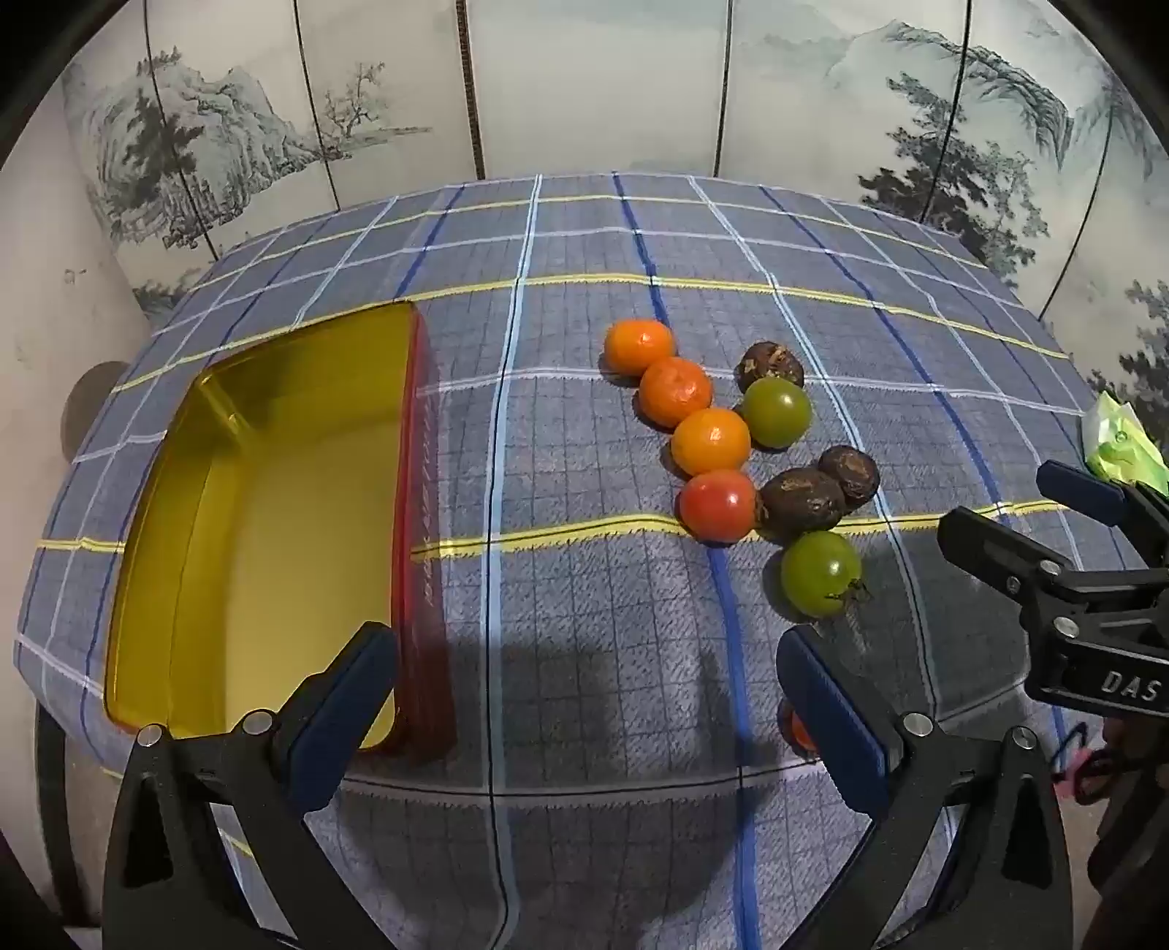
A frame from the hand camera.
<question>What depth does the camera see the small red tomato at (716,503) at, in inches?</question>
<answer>The depth of the small red tomato at (716,503) is 7.0 inches.</answer>
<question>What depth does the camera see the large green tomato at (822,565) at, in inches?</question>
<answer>The depth of the large green tomato at (822,565) is 6.1 inches.</answer>
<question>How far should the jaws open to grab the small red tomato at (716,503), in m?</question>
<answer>For the small red tomato at (716,503), the width is 0.032 meters.</answer>
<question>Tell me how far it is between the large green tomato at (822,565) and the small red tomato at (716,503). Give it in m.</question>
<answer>Between the large green tomato at (822,565) and the small red tomato at (716,503), the distance is 0.051 meters.</answer>
